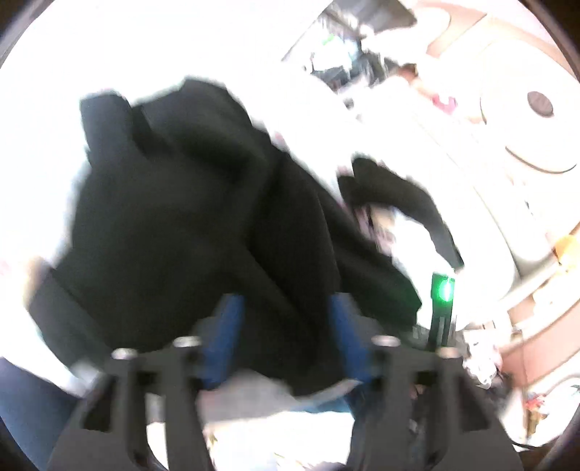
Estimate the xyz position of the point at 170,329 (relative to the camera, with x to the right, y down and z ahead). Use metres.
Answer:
(-0.079, 0.060, 0.128)

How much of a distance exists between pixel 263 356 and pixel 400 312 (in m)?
0.118

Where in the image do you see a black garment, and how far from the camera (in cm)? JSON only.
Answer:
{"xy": [189, 225], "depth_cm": 15.9}

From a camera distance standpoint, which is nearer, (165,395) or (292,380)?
(165,395)

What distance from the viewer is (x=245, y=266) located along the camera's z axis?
0.545 feet

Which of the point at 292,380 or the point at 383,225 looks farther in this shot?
the point at 383,225

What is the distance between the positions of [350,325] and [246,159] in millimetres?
165

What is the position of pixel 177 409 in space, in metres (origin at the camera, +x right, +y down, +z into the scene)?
(-0.032, 0.049, 0.046)

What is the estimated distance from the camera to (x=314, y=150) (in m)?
0.559

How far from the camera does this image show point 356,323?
9.0 centimetres

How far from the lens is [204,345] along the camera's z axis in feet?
0.261

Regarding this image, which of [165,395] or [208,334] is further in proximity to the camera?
[208,334]

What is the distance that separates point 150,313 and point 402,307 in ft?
0.644

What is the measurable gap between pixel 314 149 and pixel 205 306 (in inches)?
20.75

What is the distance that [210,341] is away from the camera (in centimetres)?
8.3

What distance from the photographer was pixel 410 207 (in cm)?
44.0

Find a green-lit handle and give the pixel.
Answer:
[442, 290]

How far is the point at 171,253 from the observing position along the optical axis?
14.7 cm

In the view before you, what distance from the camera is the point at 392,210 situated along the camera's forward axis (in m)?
0.444
